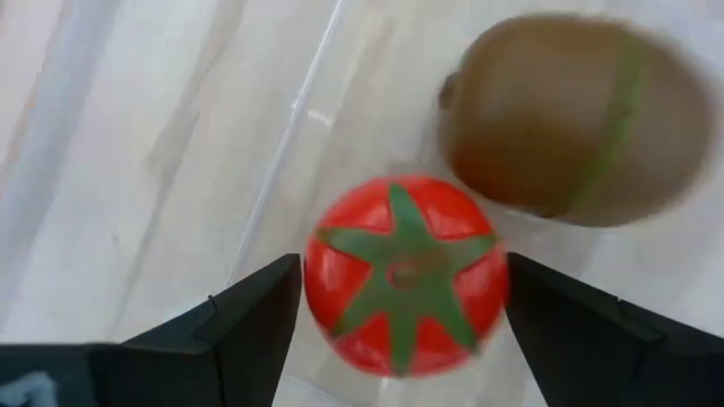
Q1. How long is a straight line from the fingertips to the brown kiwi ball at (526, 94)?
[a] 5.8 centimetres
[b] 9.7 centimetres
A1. [a]

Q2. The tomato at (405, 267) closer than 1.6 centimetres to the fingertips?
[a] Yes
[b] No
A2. [b]

